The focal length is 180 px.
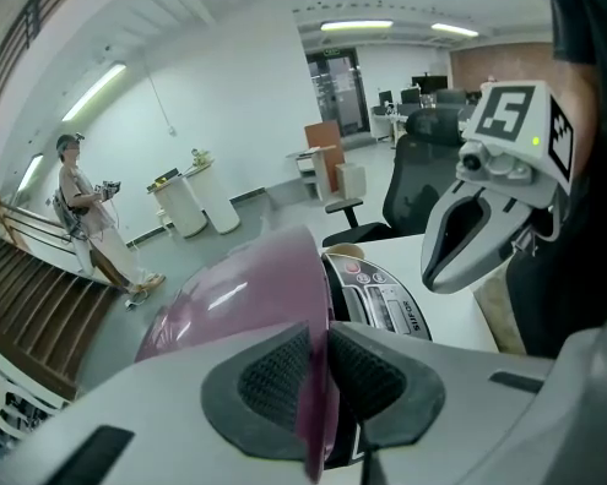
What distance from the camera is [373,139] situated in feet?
14.501

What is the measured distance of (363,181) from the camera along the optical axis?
7.341 ft

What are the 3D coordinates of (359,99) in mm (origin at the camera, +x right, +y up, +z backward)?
(1463, 3798, -3982)

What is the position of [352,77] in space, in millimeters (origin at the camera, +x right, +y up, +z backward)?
(1213, 4243, -3634)

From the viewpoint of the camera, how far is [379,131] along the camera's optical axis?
431.0cm

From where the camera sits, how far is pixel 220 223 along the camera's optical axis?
1913 mm

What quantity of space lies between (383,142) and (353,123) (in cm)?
98.9

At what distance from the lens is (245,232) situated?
6.213 ft

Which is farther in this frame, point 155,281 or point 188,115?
point 188,115

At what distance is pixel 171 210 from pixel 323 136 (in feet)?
7.028

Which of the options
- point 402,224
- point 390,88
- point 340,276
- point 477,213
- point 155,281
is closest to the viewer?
point 477,213

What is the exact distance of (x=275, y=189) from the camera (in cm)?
263.3

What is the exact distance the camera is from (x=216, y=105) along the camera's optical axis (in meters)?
1.875

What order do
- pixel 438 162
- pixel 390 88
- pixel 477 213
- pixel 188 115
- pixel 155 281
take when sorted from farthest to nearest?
pixel 390 88, pixel 188 115, pixel 155 281, pixel 438 162, pixel 477 213

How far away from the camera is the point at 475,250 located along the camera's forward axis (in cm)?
11.4

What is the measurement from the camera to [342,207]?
1.071 metres

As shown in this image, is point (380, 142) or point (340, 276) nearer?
point (340, 276)

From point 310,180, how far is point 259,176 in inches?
31.15

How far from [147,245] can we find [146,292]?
4.719ft

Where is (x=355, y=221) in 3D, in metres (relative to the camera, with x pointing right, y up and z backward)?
(0.337, 0.140, -1.170)

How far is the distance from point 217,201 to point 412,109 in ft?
11.711

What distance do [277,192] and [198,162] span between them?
1291 millimetres

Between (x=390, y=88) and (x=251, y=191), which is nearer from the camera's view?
(x=251, y=191)
